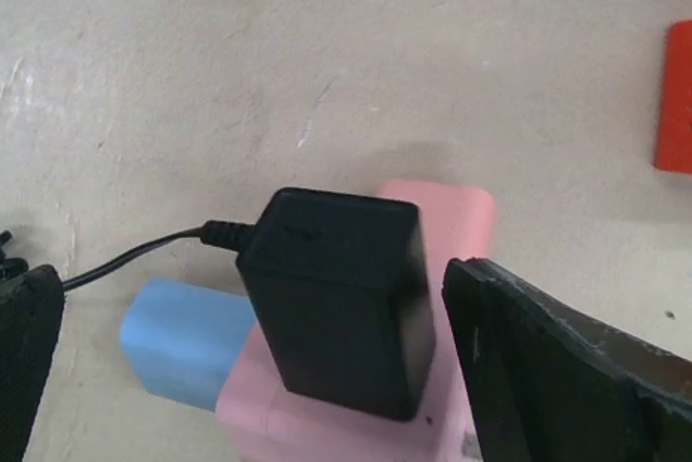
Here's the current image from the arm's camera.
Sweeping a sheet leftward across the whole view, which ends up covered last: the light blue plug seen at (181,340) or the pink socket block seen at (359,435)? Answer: the light blue plug
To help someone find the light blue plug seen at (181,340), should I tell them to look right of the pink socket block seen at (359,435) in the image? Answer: no
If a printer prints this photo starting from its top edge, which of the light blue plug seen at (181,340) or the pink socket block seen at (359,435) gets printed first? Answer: the light blue plug
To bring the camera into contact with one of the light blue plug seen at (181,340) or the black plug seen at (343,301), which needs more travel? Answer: the light blue plug
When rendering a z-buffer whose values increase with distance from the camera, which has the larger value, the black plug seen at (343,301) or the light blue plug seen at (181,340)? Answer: the light blue plug
